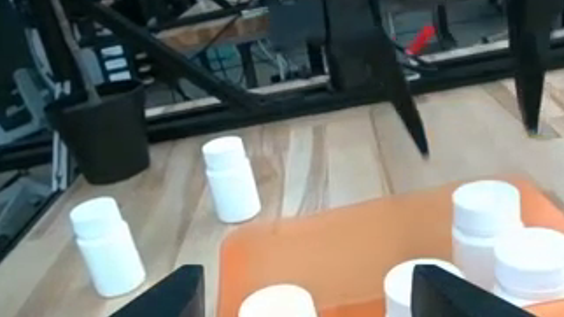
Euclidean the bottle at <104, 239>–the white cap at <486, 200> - 11 in
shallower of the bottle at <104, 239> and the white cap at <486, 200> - The white cap
